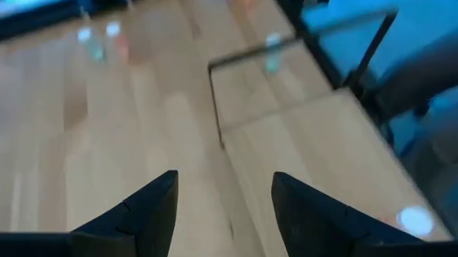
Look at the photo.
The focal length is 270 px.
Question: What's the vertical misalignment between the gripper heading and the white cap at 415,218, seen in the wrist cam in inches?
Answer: Down: 3.9 inches.

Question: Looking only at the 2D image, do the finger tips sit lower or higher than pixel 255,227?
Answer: Higher.

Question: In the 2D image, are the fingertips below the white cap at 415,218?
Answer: No.

